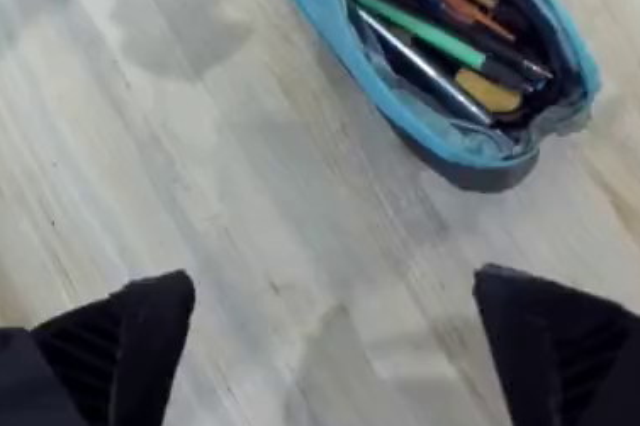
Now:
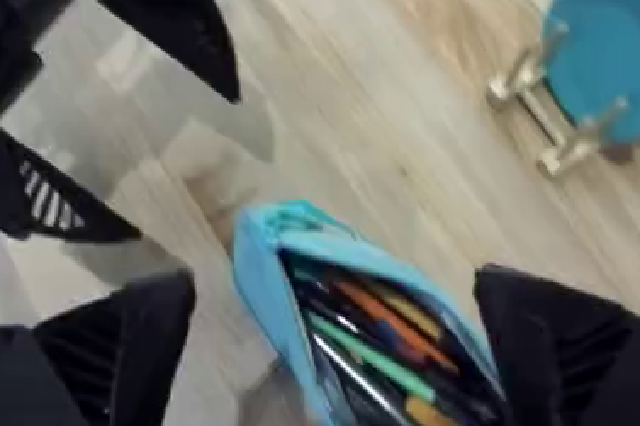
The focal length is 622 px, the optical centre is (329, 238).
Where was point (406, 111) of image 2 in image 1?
out of view
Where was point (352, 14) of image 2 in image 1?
out of view
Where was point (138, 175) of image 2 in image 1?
out of view
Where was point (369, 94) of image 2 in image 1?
out of view
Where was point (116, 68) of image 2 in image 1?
out of view
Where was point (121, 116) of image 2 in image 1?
out of view
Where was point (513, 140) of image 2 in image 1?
out of view
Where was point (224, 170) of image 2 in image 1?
out of view
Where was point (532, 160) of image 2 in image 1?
out of view
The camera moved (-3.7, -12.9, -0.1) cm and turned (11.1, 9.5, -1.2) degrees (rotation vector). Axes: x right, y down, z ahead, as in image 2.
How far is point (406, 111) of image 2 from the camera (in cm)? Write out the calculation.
Match in image 1: out of view, so can't triangulate
Depth by eye ≈ 48.5 cm
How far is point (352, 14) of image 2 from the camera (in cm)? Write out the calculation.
Match in image 1: out of view, so can't triangulate
Depth by eye ≈ 50.6 cm
